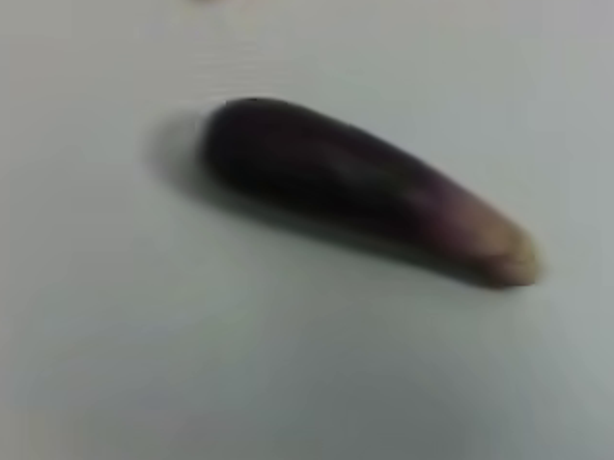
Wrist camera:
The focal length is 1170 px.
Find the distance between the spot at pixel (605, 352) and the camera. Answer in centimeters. 52.8 cm
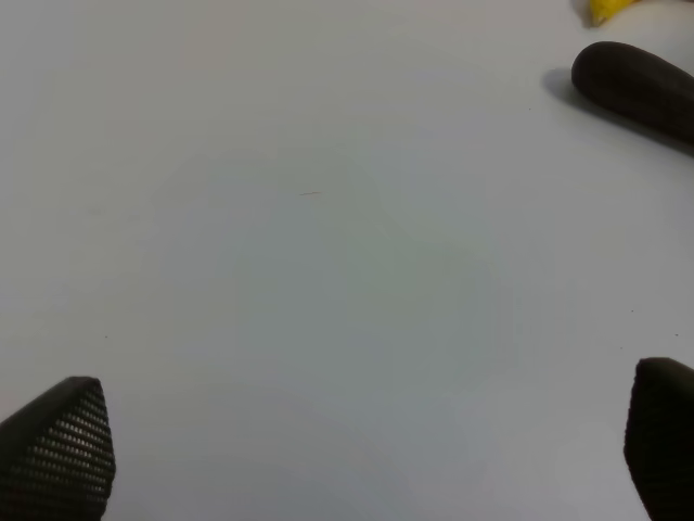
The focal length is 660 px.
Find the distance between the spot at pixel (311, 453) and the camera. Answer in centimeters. 36.4 cm
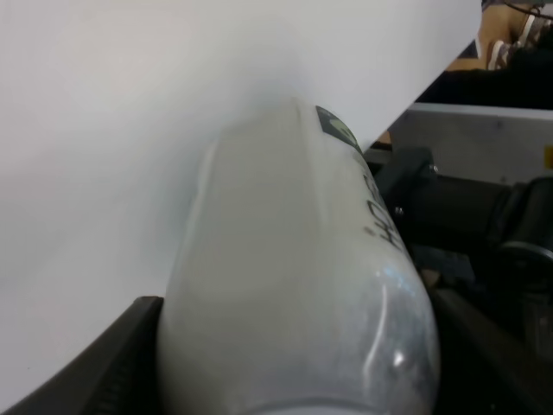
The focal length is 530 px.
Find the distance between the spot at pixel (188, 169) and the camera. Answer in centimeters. 38.4 cm
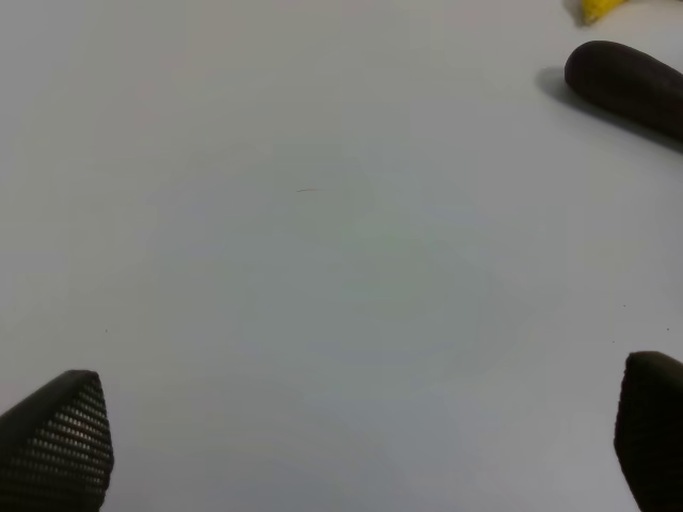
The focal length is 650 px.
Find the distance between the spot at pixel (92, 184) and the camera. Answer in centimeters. 46.1 cm
